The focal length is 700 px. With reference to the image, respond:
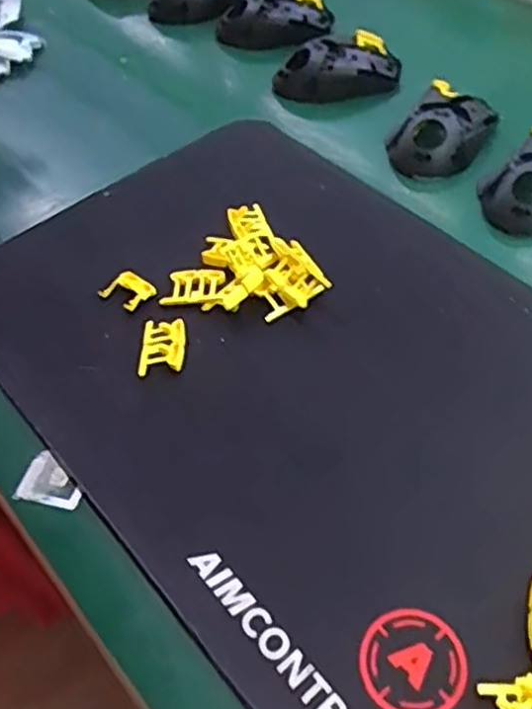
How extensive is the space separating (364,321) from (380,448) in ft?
0.316

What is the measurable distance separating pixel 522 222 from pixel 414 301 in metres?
0.099

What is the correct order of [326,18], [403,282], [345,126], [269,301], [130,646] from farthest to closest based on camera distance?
[326,18] → [345,126] → [403,282] → [269,301] → [130,646]

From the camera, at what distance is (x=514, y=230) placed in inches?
20.53

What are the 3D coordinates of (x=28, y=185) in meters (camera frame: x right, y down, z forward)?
(-0.250, -0.178, 0.744)

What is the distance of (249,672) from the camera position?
12.81 inches

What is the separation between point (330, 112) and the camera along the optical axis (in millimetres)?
663

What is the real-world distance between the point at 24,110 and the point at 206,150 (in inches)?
8.74

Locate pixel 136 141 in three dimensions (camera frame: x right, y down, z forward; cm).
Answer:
(-14.5, -24.0, 79.5)

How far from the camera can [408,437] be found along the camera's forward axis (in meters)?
0.526

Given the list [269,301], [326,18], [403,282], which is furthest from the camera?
[326,18]

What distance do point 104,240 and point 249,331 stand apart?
0.194m

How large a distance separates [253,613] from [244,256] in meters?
0.241

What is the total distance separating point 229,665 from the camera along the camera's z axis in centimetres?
33.0

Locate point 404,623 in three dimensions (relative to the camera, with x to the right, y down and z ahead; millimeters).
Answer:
(66, 127, 331)

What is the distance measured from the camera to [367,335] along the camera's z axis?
0.501m

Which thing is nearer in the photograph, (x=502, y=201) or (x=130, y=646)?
(x=130, y=646)

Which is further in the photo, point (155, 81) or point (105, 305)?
point (155, 81)

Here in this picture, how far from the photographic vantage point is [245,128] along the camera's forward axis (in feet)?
1.994

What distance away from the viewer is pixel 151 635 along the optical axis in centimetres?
36.0

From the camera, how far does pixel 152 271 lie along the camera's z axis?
633mm

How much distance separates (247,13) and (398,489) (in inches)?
20.15

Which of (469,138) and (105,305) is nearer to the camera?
(105,305)
